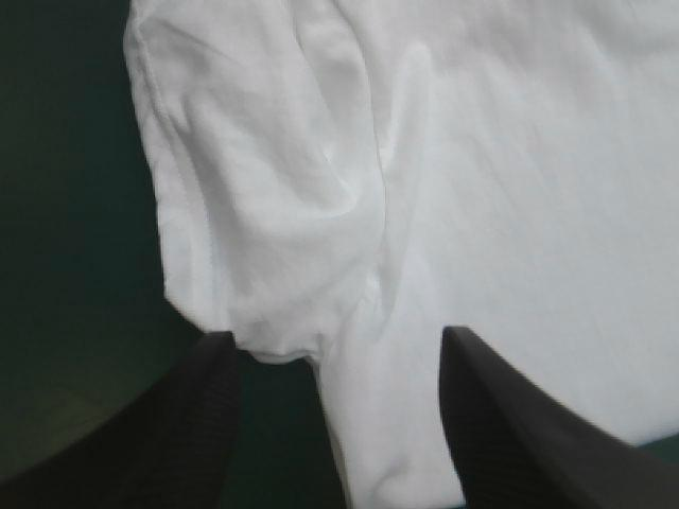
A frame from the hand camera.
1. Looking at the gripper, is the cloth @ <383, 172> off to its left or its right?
right
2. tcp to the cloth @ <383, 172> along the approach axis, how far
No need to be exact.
12 cm
